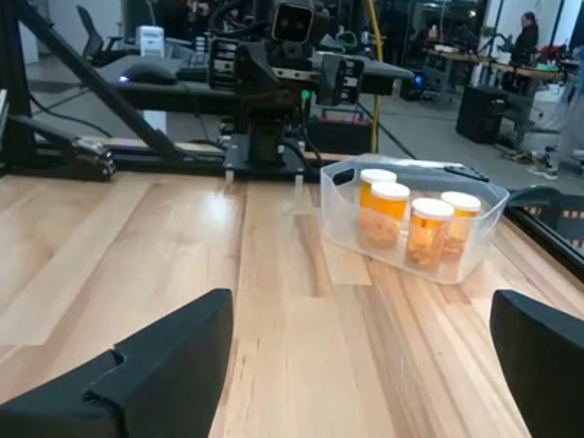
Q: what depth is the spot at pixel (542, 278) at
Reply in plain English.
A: The z-distance from the camera to the spot at pixel (542, 278) is 0.516 m.
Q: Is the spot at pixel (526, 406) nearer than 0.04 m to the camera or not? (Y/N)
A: N
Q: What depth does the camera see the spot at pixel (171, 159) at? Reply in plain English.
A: Judging by eye, the spot at pixel (171, 159) is 0.744 m from the camera.
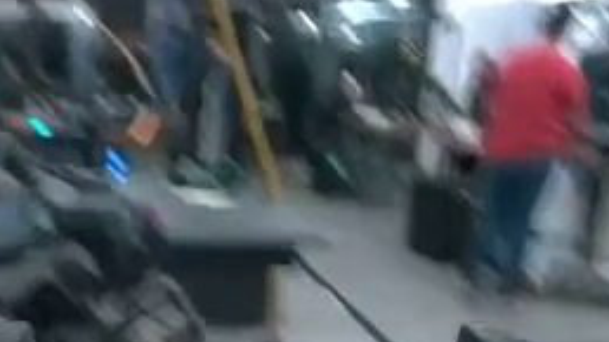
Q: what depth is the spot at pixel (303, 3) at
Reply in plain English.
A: The z-distance from the camera to the spot at pixel (303, 3) is 5.439 m.
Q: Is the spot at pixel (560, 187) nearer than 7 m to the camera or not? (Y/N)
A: Y
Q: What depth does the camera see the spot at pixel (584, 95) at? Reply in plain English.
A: Judging by eye, the spot at pixel (584, 95) is 4.118 m from the camera.
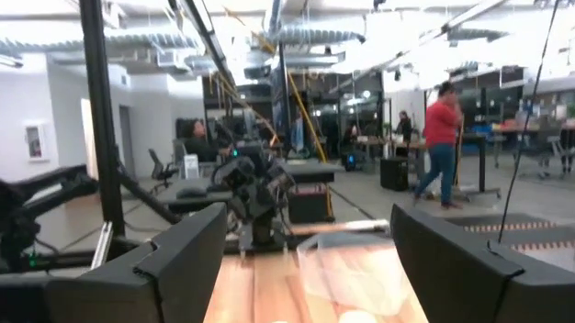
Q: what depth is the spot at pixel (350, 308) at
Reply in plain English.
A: The z-distance from the camera to the spot at pixel (350, 308) is 0.508 m.
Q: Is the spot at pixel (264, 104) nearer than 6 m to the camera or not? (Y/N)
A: Y
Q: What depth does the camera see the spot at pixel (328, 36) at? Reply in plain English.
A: Judging by eye, the spot at pixel (328, 36) is 4.281 m from the camera.
